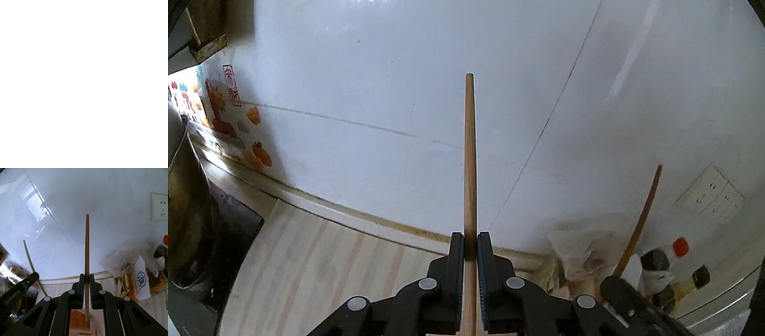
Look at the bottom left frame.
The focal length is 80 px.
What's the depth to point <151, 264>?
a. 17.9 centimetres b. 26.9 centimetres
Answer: a. 17.9 centimetres
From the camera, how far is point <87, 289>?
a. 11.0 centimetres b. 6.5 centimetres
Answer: a. 11.0 centimetres
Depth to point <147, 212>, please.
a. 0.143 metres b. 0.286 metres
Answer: a. 0.143 metres
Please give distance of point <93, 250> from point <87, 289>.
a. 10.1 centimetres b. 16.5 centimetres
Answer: b. 16.5 centimetres
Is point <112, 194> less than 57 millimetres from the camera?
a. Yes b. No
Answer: b. No
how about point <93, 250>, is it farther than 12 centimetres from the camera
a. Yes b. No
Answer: a. Yes
